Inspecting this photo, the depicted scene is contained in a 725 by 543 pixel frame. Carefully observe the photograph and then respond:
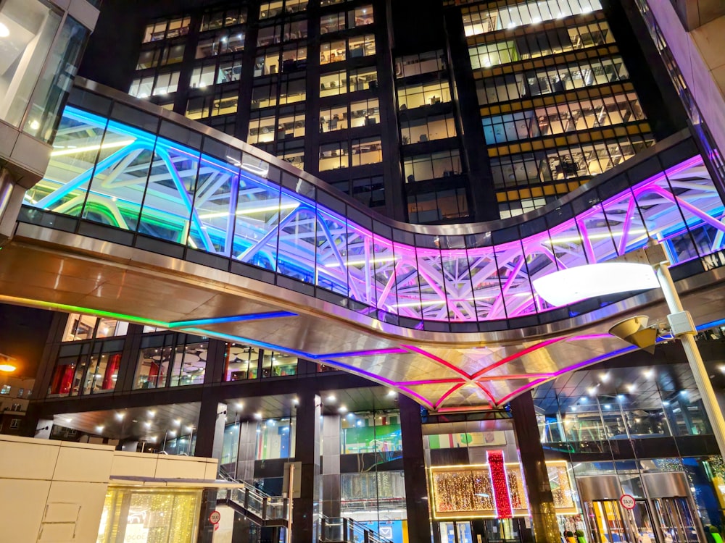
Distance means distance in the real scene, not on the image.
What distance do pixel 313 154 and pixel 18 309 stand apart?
113 ft

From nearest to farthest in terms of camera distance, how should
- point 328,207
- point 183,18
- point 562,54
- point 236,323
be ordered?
point 236,323, point 328,207, point 562,54, point 183,18

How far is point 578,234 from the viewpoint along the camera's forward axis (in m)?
21.4

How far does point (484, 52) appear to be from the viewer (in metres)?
50.9

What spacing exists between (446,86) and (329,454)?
39.2 m

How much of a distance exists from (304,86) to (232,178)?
33.2 meters

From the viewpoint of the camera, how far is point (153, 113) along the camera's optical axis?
15062 mm

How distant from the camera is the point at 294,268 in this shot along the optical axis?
77.2 feet

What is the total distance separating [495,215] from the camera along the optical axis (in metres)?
39.1

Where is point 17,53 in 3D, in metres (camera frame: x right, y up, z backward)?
(-7.10, 4.48, -9.11)

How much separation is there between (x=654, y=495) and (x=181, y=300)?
32.5 m

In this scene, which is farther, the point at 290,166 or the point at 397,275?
the point at 397,275

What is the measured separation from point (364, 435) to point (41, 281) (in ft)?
91.6

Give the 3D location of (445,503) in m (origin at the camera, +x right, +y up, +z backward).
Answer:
(5.50, -15.40, -29.33)

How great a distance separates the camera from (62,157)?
1388cm

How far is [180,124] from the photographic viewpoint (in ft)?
51.3

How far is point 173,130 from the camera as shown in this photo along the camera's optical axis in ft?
51.0

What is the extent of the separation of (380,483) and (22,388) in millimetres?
49597

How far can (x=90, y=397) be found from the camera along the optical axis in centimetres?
3850

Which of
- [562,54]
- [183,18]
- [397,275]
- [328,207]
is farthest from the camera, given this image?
[183,18]

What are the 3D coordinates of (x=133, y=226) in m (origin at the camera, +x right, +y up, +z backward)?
(-9.71, 1.92, -18.78)

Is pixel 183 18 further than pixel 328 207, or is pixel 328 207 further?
pixel 183 18

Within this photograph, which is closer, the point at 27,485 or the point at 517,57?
the point at 27,485
